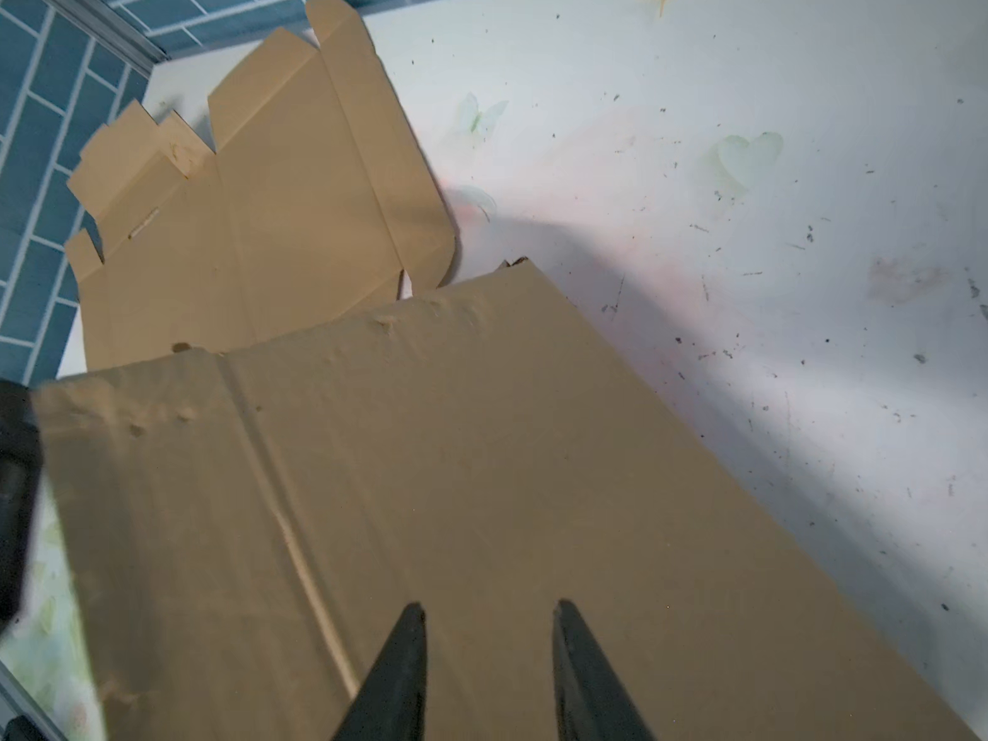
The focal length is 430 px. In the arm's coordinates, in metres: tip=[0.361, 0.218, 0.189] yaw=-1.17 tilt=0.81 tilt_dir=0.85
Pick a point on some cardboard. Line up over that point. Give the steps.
Cardboard: at (268, 234)
Where the gripper would land: (538, 585)
Error right in the picture ~ -0.299 m
Error up in the picture ~ 0.256 m
Picture right, in the arm's axes = (cos(yaw), sin(yaw)) = (cos(-1.17), sin(-1.17)) = (0.390, -0.921)
Picture up, in the arm's axes = (-sin(yaw), cos(yaw)) = (0.921, 0.390)
Move = error right * picture right + error up * picture up = -0.299 * (0.390, -0.921) + 0.256 * (0.921, 0.390) = (0.119, 0.375) m
New position = tip + move = (0.361, 0.218) + (0.119, 0.375) = (0.480, 0.593) m
Distance to move = sqrt(0.119**2 + 0.375**2) = 0.393 m
Lined up to begin with (within 0.02 m)? 0.393 >= 0.02, so no
